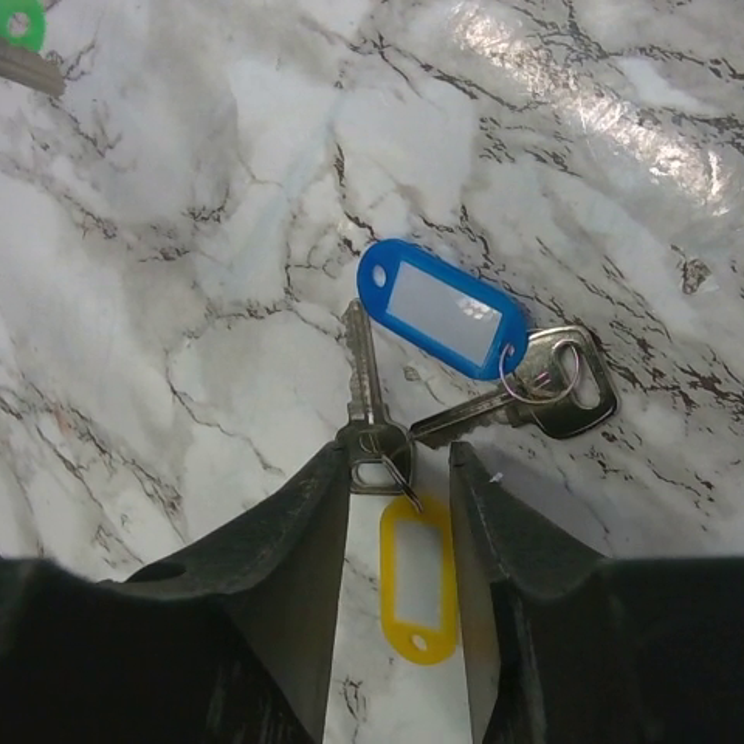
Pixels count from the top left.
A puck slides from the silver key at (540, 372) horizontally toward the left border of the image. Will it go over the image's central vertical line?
yes
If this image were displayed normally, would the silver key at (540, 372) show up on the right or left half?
right
